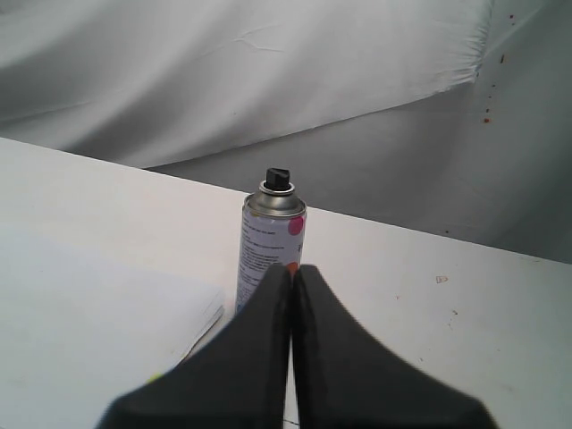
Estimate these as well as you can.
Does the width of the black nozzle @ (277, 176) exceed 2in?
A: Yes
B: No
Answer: B
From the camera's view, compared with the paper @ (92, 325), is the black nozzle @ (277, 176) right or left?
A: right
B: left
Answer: A
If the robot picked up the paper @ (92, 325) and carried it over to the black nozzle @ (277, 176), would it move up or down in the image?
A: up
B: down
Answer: A
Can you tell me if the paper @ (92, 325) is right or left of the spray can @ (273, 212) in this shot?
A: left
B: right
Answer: A
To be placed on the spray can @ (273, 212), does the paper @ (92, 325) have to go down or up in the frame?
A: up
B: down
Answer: A
